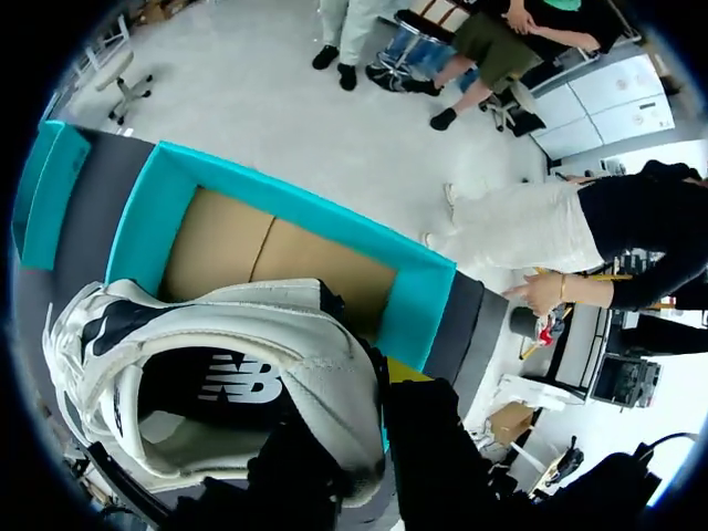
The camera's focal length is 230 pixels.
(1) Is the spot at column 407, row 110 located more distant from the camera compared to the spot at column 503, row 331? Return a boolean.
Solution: False
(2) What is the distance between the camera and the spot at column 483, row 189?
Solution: About 1.47 meters.
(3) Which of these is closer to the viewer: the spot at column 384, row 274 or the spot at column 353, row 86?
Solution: The spot at column 384, row 274.
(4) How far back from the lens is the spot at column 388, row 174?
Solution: About 1.22 meters.
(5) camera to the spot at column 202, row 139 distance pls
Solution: About 0.87 meters.
